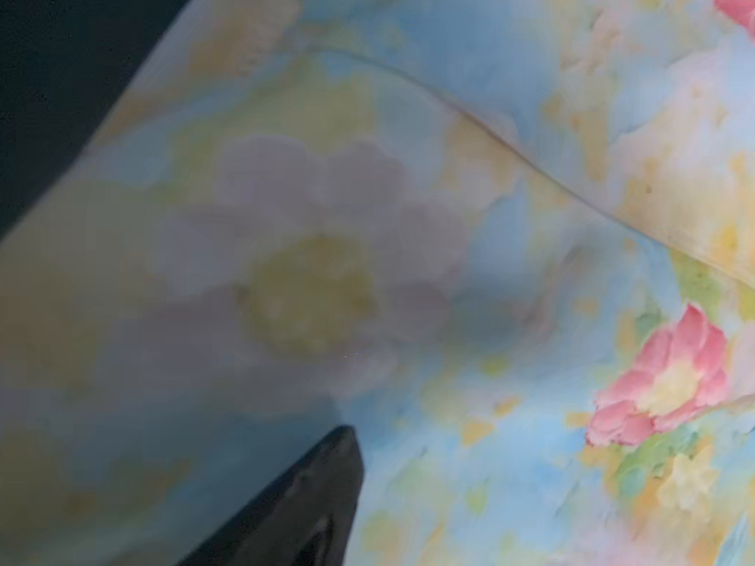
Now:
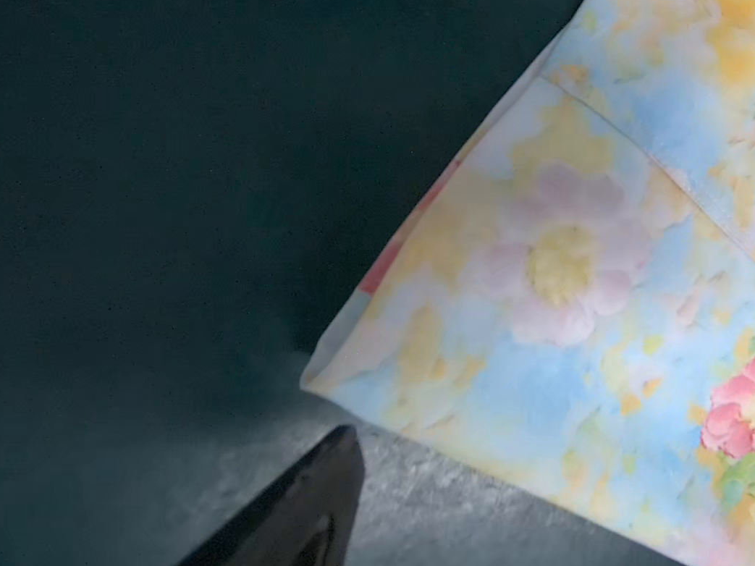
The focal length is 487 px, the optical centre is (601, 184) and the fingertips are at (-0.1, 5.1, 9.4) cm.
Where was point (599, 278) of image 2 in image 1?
[387, 297]
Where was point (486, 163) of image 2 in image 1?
[115, 164]
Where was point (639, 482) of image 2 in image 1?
[495, 517]
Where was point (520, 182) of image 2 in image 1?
[188, 184]
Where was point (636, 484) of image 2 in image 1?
[491, 521]
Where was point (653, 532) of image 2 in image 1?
[524, 565]
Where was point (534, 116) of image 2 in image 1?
[235, 86]
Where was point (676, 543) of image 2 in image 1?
out of view
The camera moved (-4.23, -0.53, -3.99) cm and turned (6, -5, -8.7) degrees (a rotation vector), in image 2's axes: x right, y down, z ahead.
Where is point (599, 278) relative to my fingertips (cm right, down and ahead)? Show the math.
Match in image 1: (387, 297)
Lens distortion: small
Corrected for the turn = (387, 297) rotated by (-6, 5, 8.7) degrees = (413, 316)
Parallax in x = 413 - 599 = -186 px
Pixels from centre = 413 - 601 = -188 px
Depth = (focal length * move right - pixels from centre * move ahead) / parallax = (487 * (-4.23) - (-188) * (-3.99)) / (-186) = (-2060.01 - 750.12) / (-186) = -2810.13 / (-186) = 15.1 cm
Right of the camera ~ -0.1 cm
Down from the camera ~ 2.7 cm
Offset = (right, down, depth) - fingertips = (-0.1, 2.7, 15.1) - (-0.1, 5.1, 9.4) = (0.0, -2.4, 5.7) cm
Between the fingers? no
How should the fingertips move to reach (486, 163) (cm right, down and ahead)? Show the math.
Match in image 1: (115, 164)
Lens distortion: small
Corrected for the turn = (115, 164) rotated by (-6, 5, 8.7) degrees = (200, 150)
Parallax in x = 200 - 486 = -286 px
Pixels from centre = 200 - 601 = -401 px
Depth = (focal length * move right - pixels from centre * move ahead) / parallax = (487 * (-4.23) - (-401) * (-3.99)) / (-286) = (-2060.01 - 1599.99) / (-286) = -3660 / (-286) = 12.8 cm
Right of the camera = (x - centre x) * depth / focal length = (486 - 601) * 12.8 / 487 = -3.0 cm
Down from the camera = (y - centre y) * depth / focal length = (163 - 184) * 12.8 / 487 = -0.6 cm
Offset = (right, down, depth) - fingertips = (-3.0, -0.6, 12.8) - (-0.1, 5.1, 9.4) = (-2.9, -5.7, 3.4) cm
Between the fingers? no
